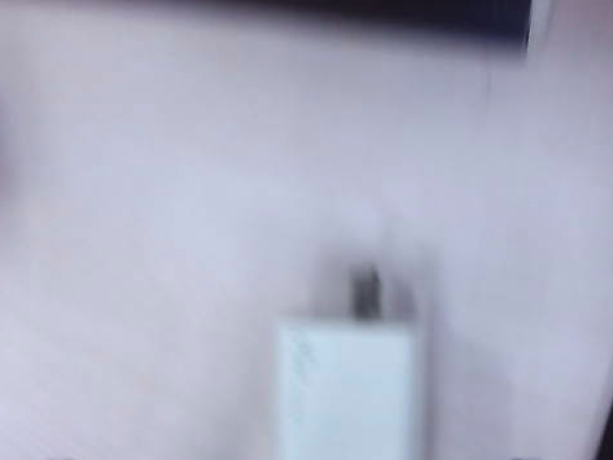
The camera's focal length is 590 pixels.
> Taking point <513, 118> as the closer one, how much farther is point <105, 262>?
(A) 4.0cm (B) 5.9cm
B
> Does point <432, 434> appear closer to the camera than point <93, 432> in this picture?
(A) Yes (B) No
A
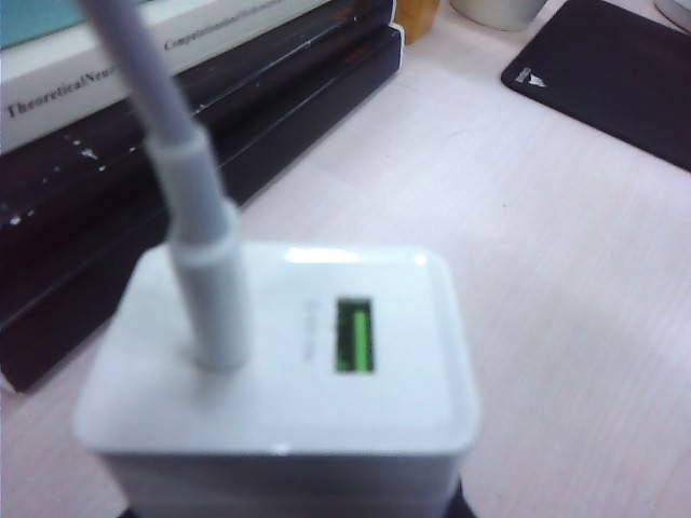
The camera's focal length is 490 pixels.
> Taking point <385, 181> as the closer one, how much farther is point <608, 140>?
(A) 7.1cm (B) 2.9cm (C) 1.8cm (D) 4.5cm
A
> Does point <608, 378> appear closer to the camera than point <573, 276> in this picture?
(A) Yes (B) No
A
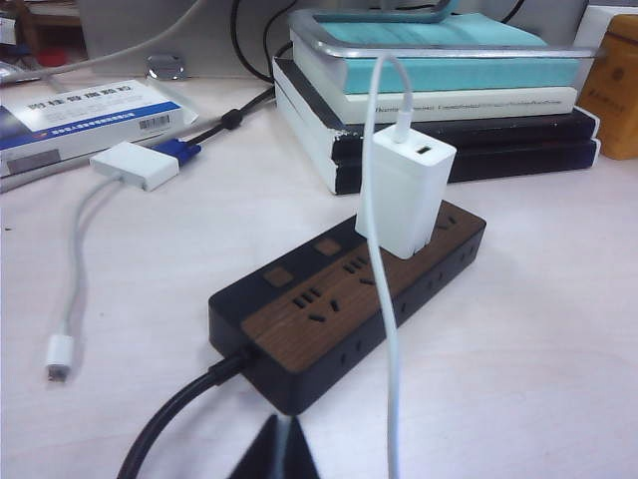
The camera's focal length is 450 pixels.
> Taking point <310, 288> as the closer one, how much farther is point <296, 231>?
(A) 4.6cm (B) 9.8cm
B
> Does point <300, 242> appear closer to the camera than the small glossy white charger block at <403, 195> in this picture?
(A) Yes (B) No
B
